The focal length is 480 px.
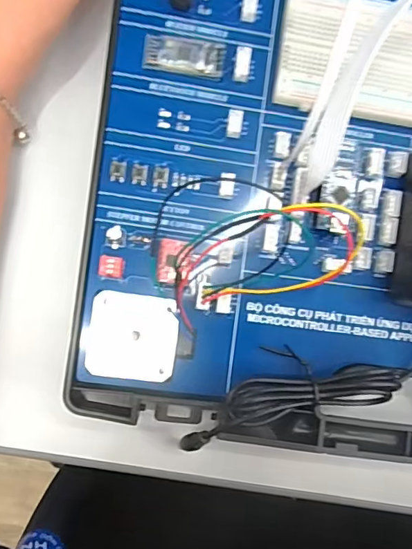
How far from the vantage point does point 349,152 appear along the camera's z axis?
0.237 meters

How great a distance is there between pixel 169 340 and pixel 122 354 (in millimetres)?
24

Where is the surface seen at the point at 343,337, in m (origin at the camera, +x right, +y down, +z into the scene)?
(0.072, 0.033, 0.243)

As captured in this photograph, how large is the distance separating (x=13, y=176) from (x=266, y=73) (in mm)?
145

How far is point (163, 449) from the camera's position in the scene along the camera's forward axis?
0.271 meters

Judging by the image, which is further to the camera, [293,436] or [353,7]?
[293,436]

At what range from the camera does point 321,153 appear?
0.693 ft

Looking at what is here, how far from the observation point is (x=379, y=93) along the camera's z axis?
0.243 m

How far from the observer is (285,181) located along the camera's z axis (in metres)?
0.243

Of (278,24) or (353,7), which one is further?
(278,24)

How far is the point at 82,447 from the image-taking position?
0.880 feet

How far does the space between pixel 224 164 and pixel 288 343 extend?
0.096 meters

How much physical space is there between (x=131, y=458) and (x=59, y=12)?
227 mm

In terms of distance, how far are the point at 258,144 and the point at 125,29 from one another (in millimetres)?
83

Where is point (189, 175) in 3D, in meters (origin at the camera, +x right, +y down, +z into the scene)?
(-0.008, -0.047, 0.246)

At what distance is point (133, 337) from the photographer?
23.7 centimetres

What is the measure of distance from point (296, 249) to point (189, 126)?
8.1cm

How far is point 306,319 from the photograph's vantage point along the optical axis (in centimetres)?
24.2

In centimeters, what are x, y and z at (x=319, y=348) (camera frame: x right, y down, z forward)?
(5.9, 3.9, 24.2)

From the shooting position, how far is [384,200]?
246mm

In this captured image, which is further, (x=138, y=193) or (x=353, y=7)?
(x=138, y=193)
